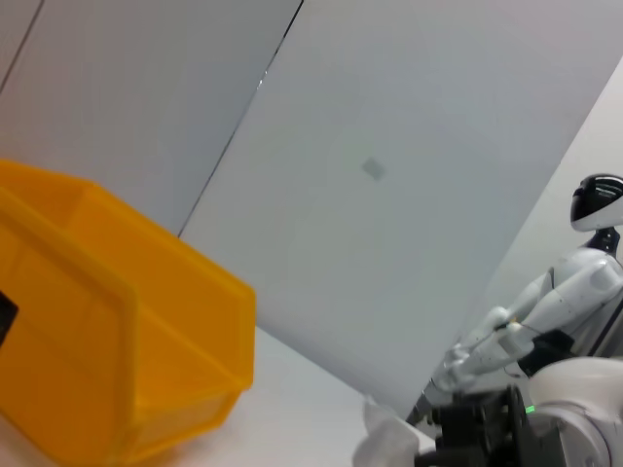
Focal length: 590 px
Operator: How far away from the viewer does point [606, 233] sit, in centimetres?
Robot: 194.2 cm.
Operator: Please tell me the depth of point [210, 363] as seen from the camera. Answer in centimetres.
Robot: Estimated at 44.1 cm.
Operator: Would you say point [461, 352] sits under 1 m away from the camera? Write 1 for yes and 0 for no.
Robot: 0
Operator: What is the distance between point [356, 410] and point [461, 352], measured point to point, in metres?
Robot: 1.402 m
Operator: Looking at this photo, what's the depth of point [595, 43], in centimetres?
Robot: About 75.0 cm.
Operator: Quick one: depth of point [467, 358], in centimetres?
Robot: The depth is 189.1 cm.
